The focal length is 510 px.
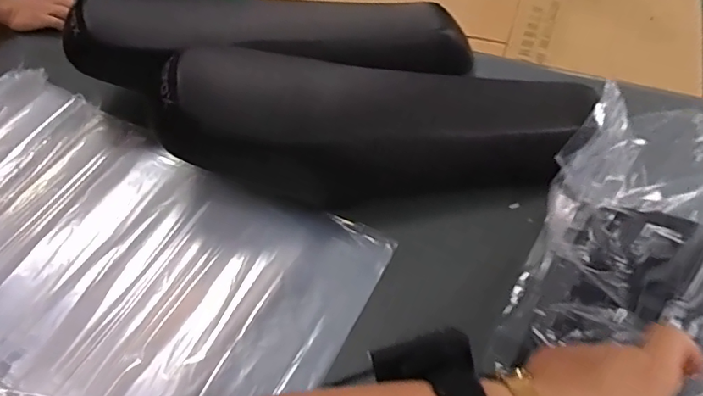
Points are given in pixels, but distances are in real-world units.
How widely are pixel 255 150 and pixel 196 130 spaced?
0.258 feet

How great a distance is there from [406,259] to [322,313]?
165mm

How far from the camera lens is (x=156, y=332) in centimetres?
53.9

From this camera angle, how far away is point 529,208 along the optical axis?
0.686 m

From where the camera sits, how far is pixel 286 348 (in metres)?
0.548

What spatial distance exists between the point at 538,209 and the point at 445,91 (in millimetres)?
186

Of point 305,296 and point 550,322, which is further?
point 305,296

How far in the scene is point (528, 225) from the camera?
684 millimetres

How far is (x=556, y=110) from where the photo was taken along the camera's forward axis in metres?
0.680

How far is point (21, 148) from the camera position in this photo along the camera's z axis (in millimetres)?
671

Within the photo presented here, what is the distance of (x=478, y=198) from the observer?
0.697 m

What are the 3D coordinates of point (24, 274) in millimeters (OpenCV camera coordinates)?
(-393, 92, 564)

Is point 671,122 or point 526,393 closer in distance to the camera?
point 526,393

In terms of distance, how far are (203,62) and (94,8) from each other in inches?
8.43

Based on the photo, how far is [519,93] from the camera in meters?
0.683

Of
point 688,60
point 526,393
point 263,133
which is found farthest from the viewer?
point 688,60

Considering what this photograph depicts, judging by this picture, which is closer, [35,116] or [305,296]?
[305,296]

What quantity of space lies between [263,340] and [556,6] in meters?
1.205

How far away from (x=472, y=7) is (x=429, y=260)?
0.882 meters

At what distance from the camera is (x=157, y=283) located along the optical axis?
1.914 feet

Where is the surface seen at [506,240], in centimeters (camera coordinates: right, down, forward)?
(19.1, 5.4, 68.8)

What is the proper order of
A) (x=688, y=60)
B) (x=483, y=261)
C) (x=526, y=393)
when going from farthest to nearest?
(x=688, y=60), (x=483, y=261), (x=526, y=393)

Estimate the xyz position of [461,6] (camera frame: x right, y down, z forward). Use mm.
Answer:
(261, -473, 1349)
